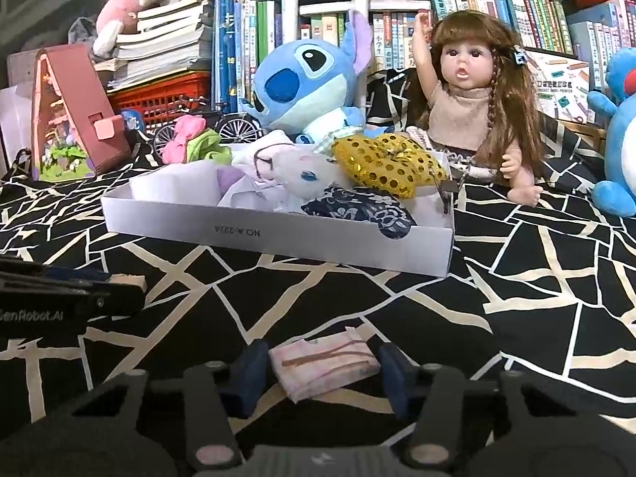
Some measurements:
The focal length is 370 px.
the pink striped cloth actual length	1.7 inches
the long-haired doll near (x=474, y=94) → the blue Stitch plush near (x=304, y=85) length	8.2 inches
